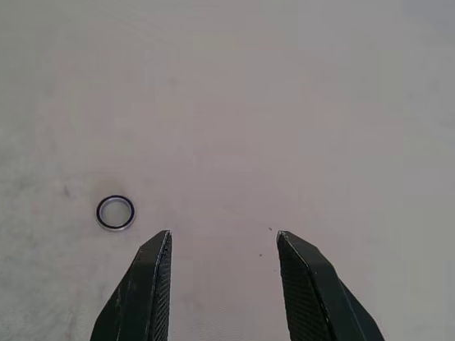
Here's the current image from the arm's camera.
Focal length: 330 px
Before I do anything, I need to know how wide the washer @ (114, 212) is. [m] ~0.019 m.
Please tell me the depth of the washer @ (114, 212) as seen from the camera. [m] ~0.166 m.
